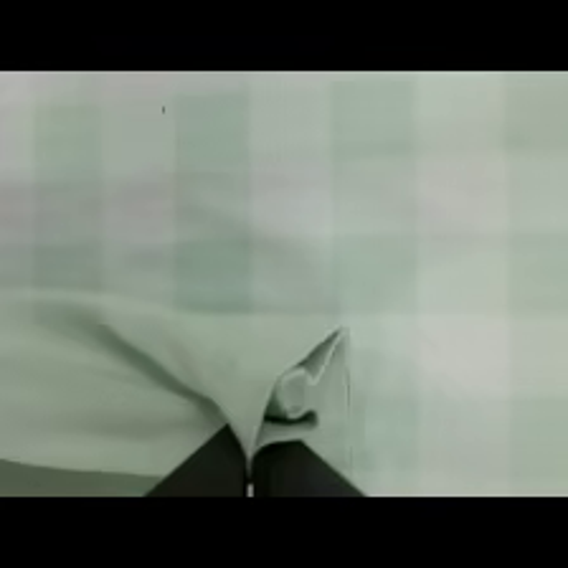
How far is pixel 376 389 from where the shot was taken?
267mm

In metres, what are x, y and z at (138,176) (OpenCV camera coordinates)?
(-0.055, -0.071, 0.294)

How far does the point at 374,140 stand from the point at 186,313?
12.1cm

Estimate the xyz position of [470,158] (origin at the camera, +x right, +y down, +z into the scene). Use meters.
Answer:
(0.101, -0.071, 0.262)

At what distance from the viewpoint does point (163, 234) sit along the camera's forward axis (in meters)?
0.290

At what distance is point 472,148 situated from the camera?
0.860 ft

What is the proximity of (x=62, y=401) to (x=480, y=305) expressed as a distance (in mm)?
201

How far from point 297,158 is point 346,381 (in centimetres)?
10.8

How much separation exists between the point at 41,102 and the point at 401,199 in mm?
192

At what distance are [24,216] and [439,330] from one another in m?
0.216

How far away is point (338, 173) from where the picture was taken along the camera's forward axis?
27.3cm

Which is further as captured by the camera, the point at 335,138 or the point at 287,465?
the point at 335,138

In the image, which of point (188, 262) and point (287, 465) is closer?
point (287, 465)

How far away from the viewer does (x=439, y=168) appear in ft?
0.867

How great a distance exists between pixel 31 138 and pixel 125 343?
0.123 metres

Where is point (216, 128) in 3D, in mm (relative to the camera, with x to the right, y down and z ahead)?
(-14, -93, 287)

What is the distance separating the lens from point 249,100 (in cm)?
28.5

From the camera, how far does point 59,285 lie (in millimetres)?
296

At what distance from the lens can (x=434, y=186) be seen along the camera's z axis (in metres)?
0.264

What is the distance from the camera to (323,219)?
27.4 centimetres
